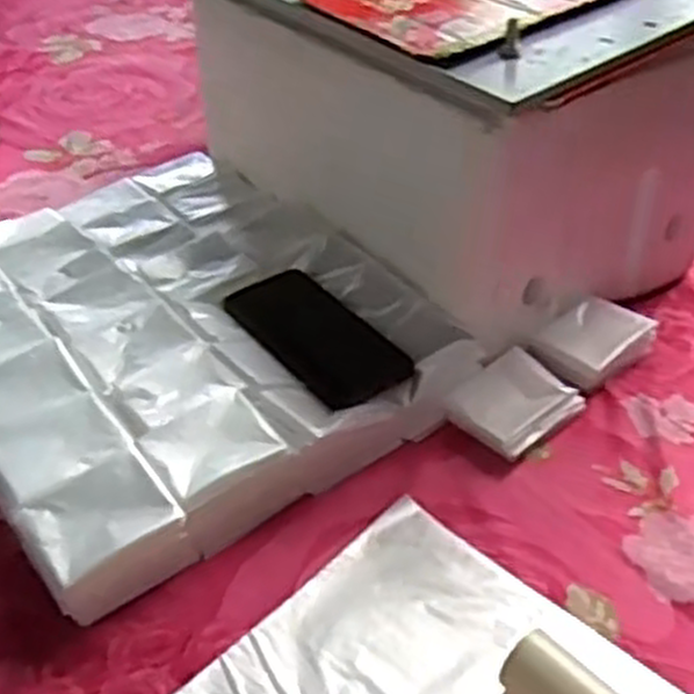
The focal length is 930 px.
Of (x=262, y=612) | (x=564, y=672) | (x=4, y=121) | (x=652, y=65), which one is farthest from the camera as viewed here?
(x=4, y=121)

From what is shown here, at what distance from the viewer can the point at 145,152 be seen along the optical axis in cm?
113.6

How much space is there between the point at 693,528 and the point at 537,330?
20.5 centimetres

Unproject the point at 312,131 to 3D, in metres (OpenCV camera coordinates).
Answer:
(-0.030, -0.192, 0.823)

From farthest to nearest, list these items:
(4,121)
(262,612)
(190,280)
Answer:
(4,121), (190,280), (262,612)

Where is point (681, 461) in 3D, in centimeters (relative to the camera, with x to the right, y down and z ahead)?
(24.4, 8.3, 68.7)

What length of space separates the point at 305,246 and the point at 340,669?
38.2cm

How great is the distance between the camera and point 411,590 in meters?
0.598

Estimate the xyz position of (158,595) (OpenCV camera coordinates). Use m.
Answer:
(-0.123, 0.162, 0.605)

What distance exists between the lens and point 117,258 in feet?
2.654

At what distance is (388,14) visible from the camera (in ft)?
2.354

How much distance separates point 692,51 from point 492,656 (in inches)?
18.26

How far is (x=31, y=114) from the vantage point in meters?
1.242

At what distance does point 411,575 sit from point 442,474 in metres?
0.096

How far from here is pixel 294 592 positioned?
1.963 ft

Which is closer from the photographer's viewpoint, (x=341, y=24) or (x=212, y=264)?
(x=341, y=24)

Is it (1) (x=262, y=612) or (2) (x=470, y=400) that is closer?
(1) (x=262, y=612)

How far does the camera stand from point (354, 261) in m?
0.796

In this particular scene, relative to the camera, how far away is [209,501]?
605 mm

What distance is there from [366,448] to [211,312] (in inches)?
6.70

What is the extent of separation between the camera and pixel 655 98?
0.709 meters

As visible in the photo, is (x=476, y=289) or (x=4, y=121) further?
(x=4, y=121)

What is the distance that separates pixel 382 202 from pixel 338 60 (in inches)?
4.70
